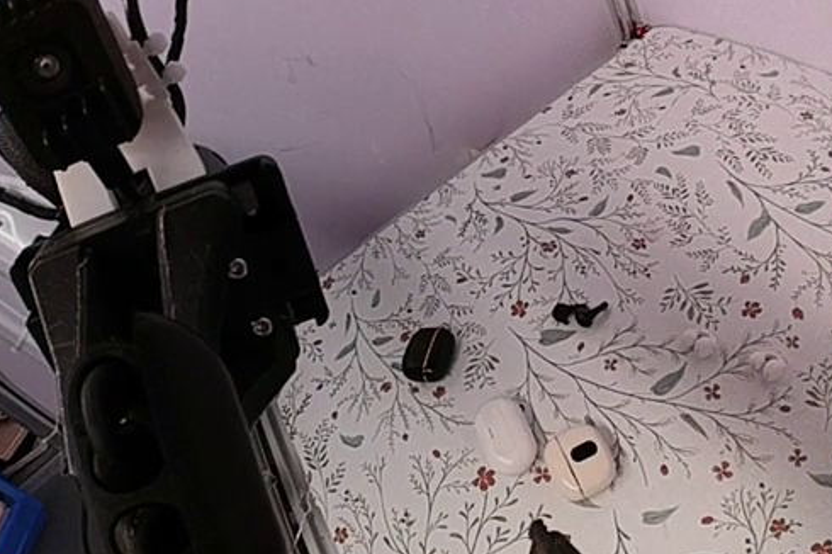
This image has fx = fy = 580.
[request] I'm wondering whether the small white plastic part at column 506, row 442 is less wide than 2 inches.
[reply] Yes.
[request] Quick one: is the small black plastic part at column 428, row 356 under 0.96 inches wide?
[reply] No.
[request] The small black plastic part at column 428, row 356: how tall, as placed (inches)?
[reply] It's 0.9 inches tall.
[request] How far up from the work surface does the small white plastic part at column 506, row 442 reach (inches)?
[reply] Its top is 1.0 inches up.
